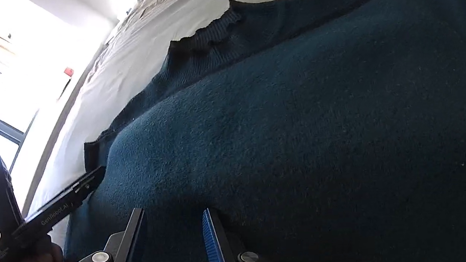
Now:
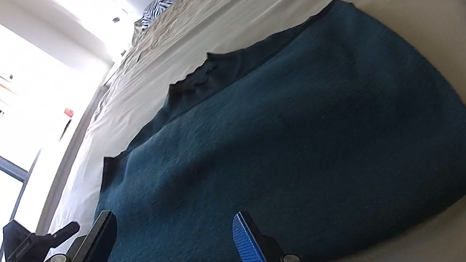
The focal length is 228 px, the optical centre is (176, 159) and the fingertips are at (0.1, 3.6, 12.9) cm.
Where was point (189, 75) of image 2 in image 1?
[200, 30]
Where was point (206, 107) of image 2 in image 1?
[225, 80]
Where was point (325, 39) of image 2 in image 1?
[425, 11]
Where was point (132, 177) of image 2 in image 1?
[112, 172]
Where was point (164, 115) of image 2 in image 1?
[160, 84]
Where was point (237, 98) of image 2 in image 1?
[278, 72]
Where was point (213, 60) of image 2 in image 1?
[239, 11]
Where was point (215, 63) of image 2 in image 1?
[241, 14]
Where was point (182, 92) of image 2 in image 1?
[189, 52]
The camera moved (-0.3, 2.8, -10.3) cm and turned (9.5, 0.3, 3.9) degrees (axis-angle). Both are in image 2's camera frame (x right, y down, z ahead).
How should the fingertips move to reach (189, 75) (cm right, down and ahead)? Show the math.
In image 1: (200, 30)
Lens distortion: too large to triangulate
Depth by eye ≈ 31.3 cm
Right of the camera ≈ 1.9 cm
Down from the camera ≈ -12.1 cm
Offset = (right, down, depth) - fingertips = (1.9, -12.1, 31.3) - (0.1, 3.6, 12.9) = (1.8, -15.7, 18.4) cm
Between the fingers? no
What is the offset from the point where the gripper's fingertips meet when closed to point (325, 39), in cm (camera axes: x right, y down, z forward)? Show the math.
In image 1: (425, 11)
Lens distortion: too large to triangulate
Depth by eye ≈ 16.1 cm
Right of the camera ≈ 14.4 cm
Down from the camera ≈ -11.6 cm
Offset = (right, down, depth) - fingertips = (14.4, -11.6, 16.1) - (0.1, 3.6, 12.9) = (14.3, -15.2, 3.2) cm
Between the fingers? no
